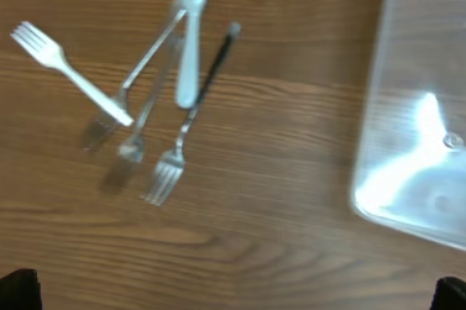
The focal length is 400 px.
The metal fork at (x=169, y=167) is, relative to the gripper in this image, on the left.
Relative to the white plastic fork at (x=37, y=43), the gripper is on the right.
Toward the white plastic fork at (x=37, y=43), the metal fork at (x=169, y=167) must move in the image in this vertical direction: up.
